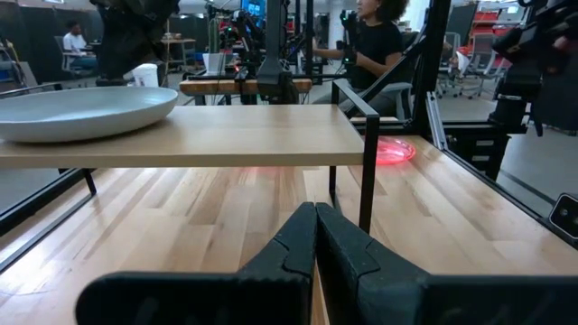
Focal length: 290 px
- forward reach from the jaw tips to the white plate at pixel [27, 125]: 13.5 centimeters
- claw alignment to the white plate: 22.6 centimeters to the left, 0.5 centimeters up
